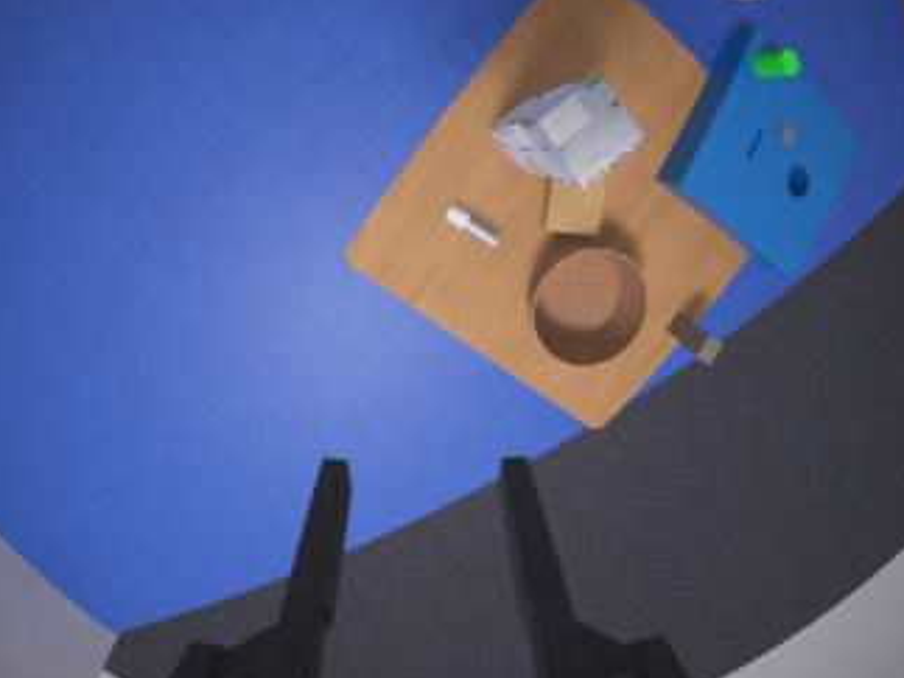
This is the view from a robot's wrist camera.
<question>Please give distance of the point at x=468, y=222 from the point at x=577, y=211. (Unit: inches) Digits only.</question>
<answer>3.7</answer>
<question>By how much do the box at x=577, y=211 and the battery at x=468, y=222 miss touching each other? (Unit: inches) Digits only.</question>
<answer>1.5</answer>
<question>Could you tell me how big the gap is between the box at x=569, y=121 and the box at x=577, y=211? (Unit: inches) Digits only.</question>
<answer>0.3</answer>
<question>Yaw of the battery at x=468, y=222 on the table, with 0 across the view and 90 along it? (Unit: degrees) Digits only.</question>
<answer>34</answer>
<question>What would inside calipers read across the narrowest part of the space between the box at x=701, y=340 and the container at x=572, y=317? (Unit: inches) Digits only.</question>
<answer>2.4</answer>
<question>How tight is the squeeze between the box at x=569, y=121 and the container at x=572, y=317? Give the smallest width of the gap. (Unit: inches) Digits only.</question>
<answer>2.9</answer>
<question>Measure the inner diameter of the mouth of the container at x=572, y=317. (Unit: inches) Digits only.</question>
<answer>4.1</answer>
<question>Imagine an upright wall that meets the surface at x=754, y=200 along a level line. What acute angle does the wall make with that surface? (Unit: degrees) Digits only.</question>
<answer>90</answer>
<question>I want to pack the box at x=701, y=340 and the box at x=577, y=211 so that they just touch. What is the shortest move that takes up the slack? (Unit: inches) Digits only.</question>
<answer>5.2</answer>
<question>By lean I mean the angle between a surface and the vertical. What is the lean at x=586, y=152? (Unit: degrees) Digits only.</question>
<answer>89</answer>
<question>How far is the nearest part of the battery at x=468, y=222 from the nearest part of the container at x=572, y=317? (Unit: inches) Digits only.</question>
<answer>1.7</answer>
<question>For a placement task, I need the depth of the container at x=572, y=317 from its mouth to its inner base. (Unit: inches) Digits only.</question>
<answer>1.9</answer>
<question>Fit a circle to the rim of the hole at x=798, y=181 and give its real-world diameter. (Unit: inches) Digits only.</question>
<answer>1.3</answer>
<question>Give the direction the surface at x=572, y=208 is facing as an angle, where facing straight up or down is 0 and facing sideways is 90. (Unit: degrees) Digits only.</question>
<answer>0</answer>
